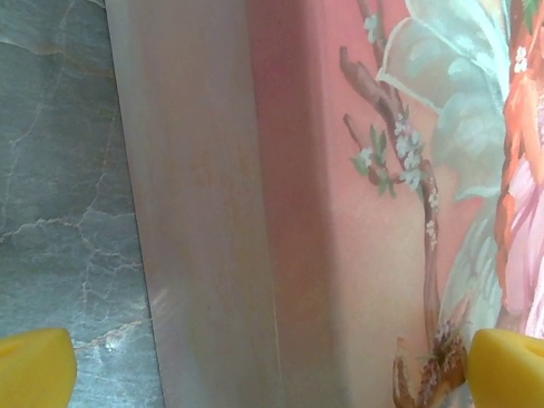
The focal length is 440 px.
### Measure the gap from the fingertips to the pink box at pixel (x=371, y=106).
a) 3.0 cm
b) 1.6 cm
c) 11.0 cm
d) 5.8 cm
d

